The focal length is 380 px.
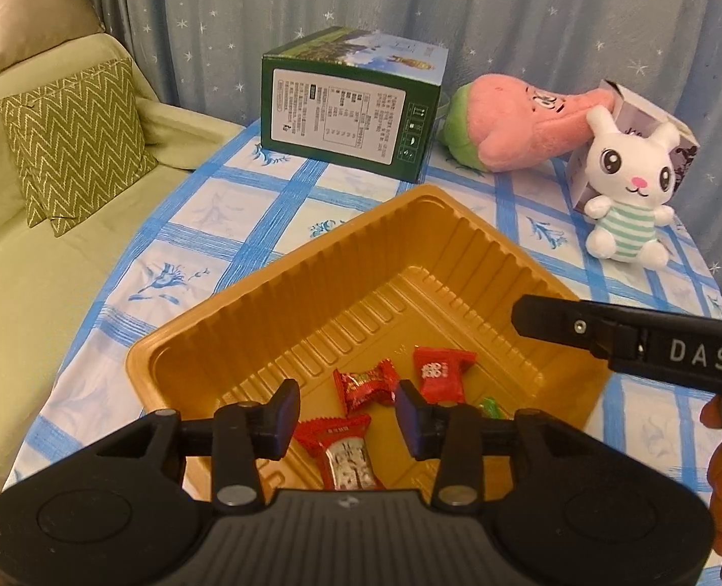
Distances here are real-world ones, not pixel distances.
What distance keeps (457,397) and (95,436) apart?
0.25 meters

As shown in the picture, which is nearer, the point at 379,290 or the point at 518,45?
the point at 379,290

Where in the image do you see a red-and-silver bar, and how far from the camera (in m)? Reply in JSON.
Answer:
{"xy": [345, 454], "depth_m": 0.200}

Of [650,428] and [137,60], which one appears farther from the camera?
[137,60]

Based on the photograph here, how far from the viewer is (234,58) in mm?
855

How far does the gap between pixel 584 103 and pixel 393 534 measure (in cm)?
51.8

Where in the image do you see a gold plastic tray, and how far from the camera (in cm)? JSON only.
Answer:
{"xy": [307, 300], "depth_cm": 26.3}

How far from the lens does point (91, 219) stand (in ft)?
2.60

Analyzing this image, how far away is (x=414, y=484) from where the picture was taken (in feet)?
0.73

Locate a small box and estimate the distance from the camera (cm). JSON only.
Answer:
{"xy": [631, 103], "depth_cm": 33.4}

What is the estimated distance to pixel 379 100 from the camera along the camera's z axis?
0.37 meters

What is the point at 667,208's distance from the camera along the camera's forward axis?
0.34 meters

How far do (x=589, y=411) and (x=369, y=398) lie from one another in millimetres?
149

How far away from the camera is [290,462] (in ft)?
0.72

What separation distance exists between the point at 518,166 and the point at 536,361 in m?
0.29

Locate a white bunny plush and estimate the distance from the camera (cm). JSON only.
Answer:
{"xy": [628, 189], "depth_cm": 34.2}

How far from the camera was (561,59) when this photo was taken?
537mm

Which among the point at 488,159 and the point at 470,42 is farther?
the point at 470,42

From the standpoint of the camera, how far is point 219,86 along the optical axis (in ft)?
3.06

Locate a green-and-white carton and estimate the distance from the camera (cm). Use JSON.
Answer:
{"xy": [353, 106], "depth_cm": 38.0}

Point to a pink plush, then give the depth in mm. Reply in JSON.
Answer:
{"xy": [520, 121], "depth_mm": 402}

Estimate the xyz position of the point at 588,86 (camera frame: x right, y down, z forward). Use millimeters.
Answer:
(401, -361, 496)

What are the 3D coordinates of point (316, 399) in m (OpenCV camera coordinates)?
(-0.031, 0.073, 0.252)
